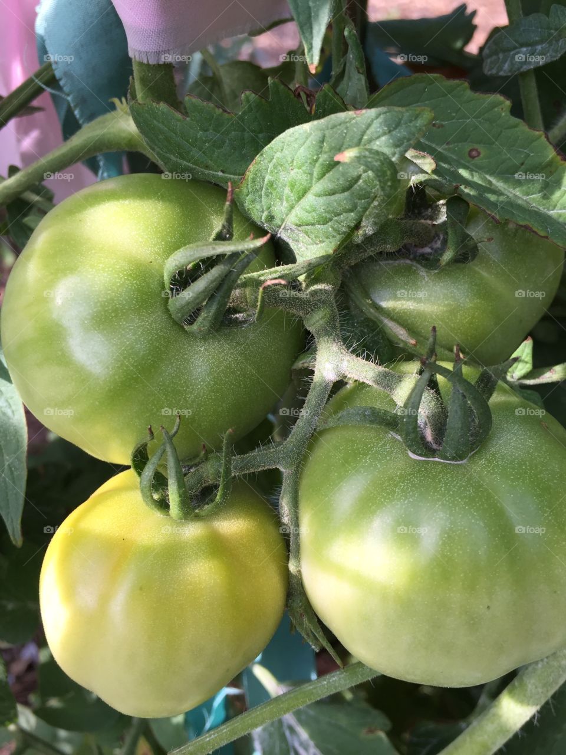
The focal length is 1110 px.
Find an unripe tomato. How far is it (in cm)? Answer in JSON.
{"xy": [161, 596], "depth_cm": 27.8}
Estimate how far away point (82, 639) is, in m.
0.284
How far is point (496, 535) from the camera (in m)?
0.261
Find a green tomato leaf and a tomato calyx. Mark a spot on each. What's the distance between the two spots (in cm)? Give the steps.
Green tomato leaf: pixel (331, 177), depth ≈ 25.6 cm
Tomato calyx: pixel (208, 275), depth ≈ 26.6 cm
Offset in the image plane ≈ 3.6 cm
Depth offset = 26.6 − 25.6 = 1.0 cm
Straight-line distance = √(offset in the image plane² + depth offset²) = √(3.6² + 1.0²) = 3.7 cm
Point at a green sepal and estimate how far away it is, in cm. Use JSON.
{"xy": [457, 423], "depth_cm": 26.3}
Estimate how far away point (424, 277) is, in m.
0.309
